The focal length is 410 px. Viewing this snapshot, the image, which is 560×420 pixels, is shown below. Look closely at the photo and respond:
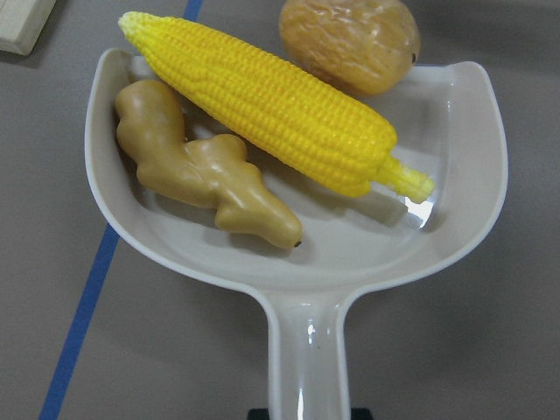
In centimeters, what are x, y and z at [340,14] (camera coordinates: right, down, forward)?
(3.2, -10.6, 21.7)

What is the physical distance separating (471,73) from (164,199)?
19.7 cm

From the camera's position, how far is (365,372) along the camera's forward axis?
22.9 centimetres

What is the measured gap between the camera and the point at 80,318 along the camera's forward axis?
0.235m

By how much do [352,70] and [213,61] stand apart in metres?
0.076

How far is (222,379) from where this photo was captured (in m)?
0.227

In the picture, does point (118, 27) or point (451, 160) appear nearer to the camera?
point (451, 160)

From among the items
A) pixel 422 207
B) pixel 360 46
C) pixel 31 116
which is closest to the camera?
pixel 360 46

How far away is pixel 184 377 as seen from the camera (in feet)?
0.746

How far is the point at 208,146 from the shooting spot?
0.749 ft

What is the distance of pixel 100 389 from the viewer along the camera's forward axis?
22.6cm

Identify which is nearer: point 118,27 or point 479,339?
point 479,339

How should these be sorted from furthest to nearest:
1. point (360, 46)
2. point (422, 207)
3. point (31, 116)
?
point (31, 116), point (422, 207), point (360, 46)

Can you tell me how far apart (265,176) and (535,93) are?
19.6 centimetres

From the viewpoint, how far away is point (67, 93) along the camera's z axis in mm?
273

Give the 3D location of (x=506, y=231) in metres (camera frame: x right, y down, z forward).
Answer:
(0.139, 0.012, 0.251)

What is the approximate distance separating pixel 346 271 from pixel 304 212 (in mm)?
41

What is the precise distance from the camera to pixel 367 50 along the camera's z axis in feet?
0.707

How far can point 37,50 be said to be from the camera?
0.282 m

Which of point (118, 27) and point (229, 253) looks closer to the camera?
point (229, 253)

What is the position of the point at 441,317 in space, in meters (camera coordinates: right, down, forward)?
(0.094, 0.061, 0.237)

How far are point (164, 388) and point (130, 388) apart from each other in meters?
0.019

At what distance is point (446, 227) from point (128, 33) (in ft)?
0.690
